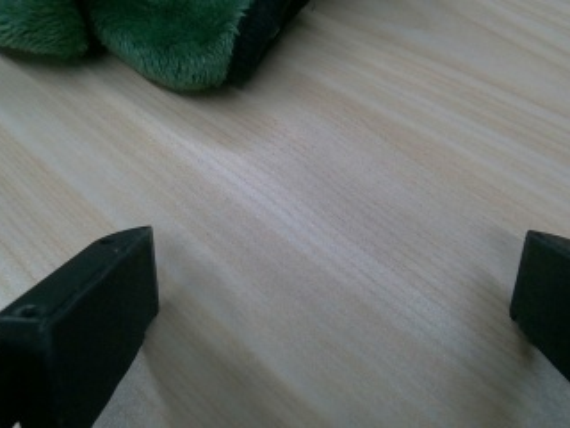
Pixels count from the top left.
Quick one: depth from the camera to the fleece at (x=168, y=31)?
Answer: 121 mm
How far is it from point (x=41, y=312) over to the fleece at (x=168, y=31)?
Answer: 98 mm
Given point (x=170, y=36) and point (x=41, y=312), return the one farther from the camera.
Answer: point (x=170, y=36)
